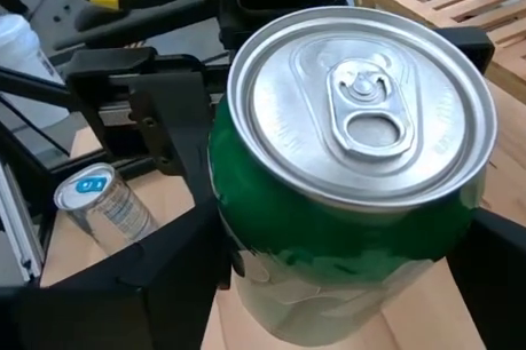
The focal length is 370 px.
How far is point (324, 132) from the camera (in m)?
0.073
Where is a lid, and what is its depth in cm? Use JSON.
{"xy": [360, 98], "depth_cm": 7.7}
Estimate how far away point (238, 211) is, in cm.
7.8
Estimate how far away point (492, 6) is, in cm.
32.4
